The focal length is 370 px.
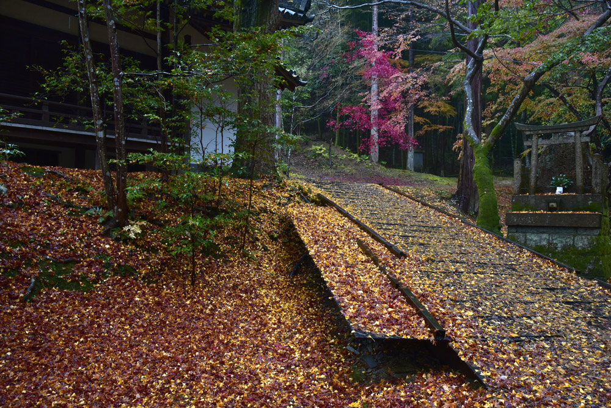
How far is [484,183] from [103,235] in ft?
29.1

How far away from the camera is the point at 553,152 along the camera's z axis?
8578mm

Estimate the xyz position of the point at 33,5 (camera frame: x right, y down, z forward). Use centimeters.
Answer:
(-671, -489, 909)

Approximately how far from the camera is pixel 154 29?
6.85 metres

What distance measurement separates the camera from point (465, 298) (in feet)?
16.7

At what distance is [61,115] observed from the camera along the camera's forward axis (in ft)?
28.0

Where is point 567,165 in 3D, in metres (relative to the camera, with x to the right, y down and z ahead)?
(5.91, -0.88, 8.32)

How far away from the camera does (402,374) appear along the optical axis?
4258 millimetres

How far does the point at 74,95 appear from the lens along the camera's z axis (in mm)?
9984

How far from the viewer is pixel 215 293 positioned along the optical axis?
18.9 ft

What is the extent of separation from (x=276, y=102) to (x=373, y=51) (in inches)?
572

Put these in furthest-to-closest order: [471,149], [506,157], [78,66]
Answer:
[506,157]
[471,149]
[78,66]

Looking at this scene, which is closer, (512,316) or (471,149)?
(512,316)

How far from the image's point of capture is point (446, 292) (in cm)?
523

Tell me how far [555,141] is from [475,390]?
7063mm

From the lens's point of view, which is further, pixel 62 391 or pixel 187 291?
pixel 187 291

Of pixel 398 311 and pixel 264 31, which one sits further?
pixel 264 31

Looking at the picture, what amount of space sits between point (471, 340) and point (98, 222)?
5.62 meters

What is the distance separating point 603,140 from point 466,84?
40.4 ft

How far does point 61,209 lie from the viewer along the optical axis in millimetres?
5840

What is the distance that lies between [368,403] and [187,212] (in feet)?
15.4

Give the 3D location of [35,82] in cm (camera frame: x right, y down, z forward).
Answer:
(-701, -317, 958)

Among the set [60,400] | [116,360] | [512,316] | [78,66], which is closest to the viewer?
[60,400]
